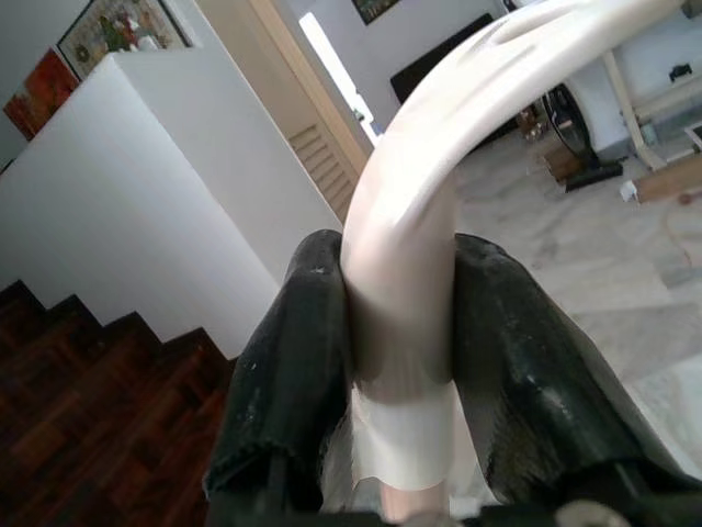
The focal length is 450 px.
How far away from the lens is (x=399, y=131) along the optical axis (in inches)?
2.52

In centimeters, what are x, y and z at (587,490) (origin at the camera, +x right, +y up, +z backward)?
(3.5, -3.5, -6.7)

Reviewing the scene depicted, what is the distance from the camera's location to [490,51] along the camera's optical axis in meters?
0.065

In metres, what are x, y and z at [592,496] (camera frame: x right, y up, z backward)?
(0.036, -0.035, -0.066)

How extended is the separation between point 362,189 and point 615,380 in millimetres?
52

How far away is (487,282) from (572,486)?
0.112ft

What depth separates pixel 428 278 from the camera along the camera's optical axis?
0.070m

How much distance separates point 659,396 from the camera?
0.932 m

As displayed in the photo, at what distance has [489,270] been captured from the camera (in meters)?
0.071

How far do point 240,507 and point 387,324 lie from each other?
35 millimetres

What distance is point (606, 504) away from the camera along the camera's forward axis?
0.209 feet

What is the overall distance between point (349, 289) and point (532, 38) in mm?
47

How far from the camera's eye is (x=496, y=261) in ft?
0.245

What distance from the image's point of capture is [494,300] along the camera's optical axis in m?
0.064

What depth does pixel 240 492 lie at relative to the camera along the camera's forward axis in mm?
67

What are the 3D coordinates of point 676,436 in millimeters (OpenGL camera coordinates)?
(632, -348, -872)

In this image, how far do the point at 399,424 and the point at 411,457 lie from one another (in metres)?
0.011

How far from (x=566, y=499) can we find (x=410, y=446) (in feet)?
0.108
